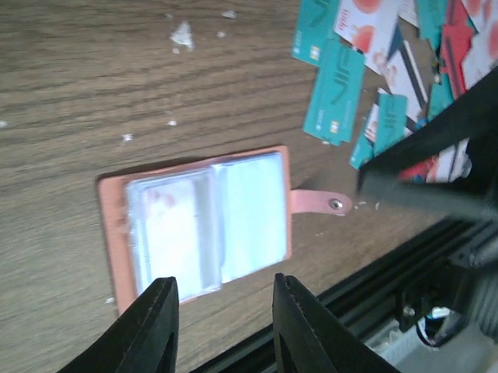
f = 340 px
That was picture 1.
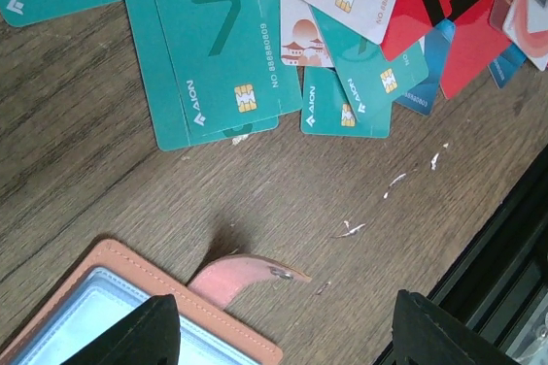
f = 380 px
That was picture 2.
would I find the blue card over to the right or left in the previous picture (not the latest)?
right
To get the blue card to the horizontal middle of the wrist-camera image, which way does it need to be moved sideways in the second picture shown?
left
